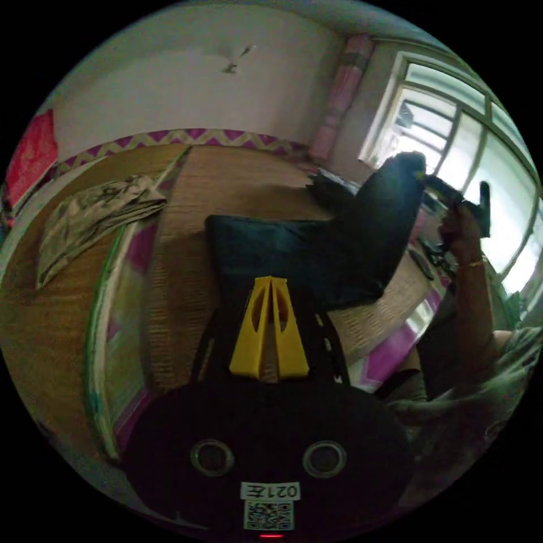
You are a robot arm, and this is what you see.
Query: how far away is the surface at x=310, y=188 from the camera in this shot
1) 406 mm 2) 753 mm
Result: 2)
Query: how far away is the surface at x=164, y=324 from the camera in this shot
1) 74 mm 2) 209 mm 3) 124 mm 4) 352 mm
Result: 2)
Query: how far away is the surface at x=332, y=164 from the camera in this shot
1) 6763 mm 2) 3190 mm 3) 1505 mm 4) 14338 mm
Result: 3)
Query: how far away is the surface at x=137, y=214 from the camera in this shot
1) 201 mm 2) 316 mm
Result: 2)
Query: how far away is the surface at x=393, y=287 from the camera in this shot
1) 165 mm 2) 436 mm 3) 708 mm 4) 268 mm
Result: 2)
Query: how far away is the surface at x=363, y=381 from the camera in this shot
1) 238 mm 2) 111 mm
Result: 1)
